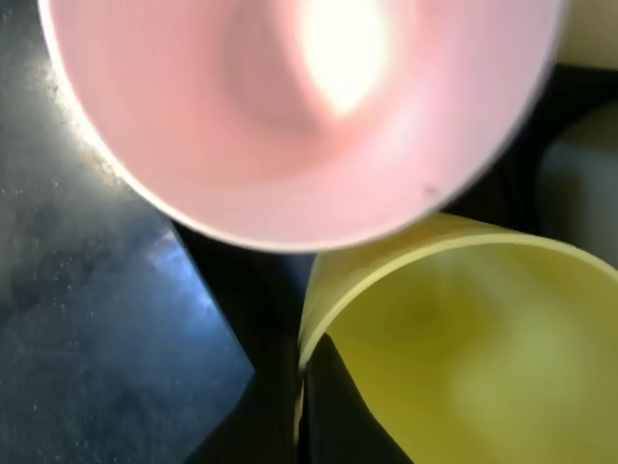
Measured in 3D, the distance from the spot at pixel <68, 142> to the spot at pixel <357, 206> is 11.8 cm.
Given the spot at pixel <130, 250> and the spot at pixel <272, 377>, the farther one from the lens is the spot at pixel <130, 250>.
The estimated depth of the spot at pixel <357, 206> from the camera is 7.9 cm.
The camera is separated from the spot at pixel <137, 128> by 7.1 cm.
